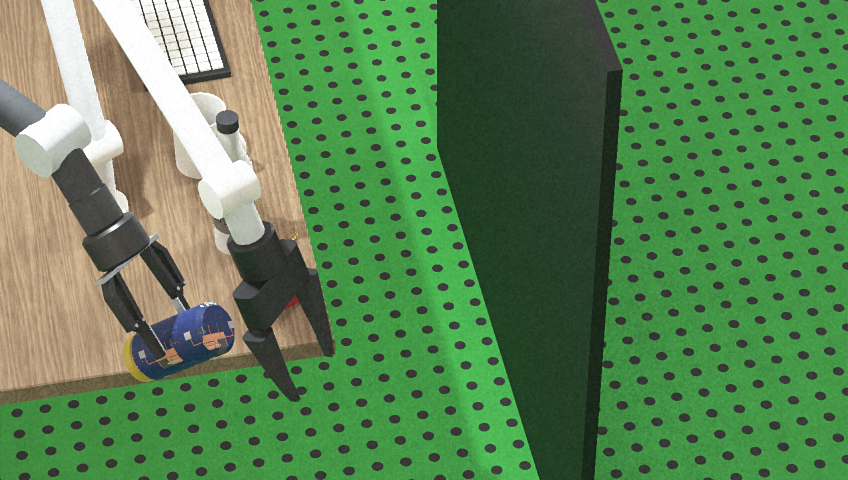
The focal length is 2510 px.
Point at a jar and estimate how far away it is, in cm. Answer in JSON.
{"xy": [181, 342], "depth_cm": 286.6}
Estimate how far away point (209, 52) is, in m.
3.786
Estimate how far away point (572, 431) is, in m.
3.701
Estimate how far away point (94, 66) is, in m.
3.788
